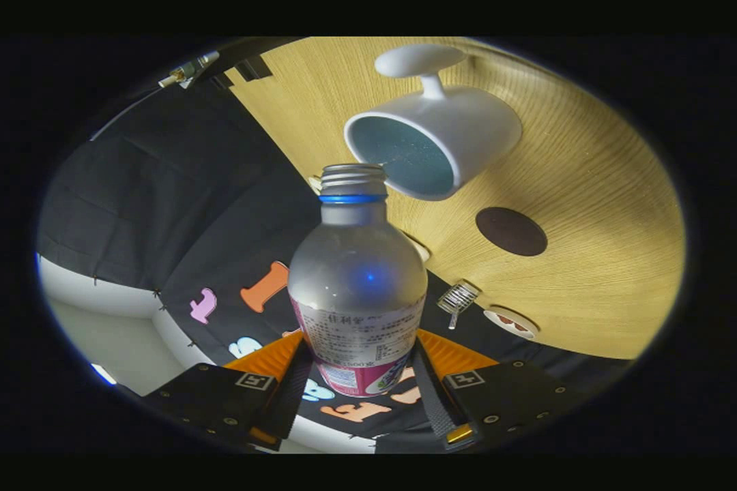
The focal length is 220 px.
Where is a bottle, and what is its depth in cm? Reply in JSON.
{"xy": [358, 273], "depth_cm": 8.0}
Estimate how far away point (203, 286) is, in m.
0.702
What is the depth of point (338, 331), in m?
0.086
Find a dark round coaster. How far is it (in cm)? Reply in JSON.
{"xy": [507, 227], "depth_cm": 18.0}
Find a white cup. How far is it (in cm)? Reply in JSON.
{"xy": [437, 131], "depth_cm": 6.8}
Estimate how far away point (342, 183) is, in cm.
8.2
